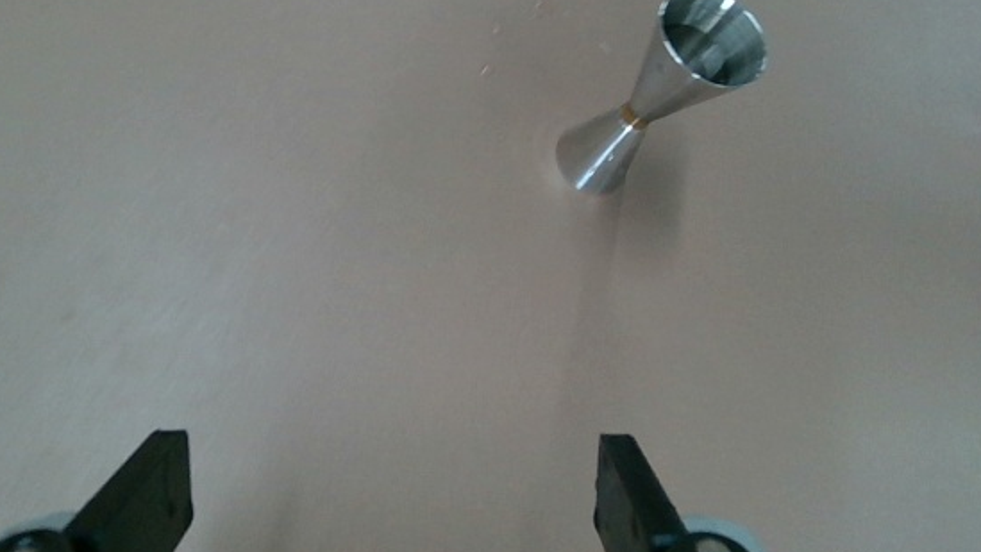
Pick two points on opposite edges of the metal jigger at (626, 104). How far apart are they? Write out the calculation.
Physical size ≈ 12.0 cm
Opposite edges: (557, 159), (748, 10)
Size in pixels = √((748 - 557)² + (159 - 10)²) = 242 px
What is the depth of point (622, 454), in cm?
13.7
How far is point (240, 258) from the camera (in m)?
0.304
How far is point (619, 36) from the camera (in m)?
0.410
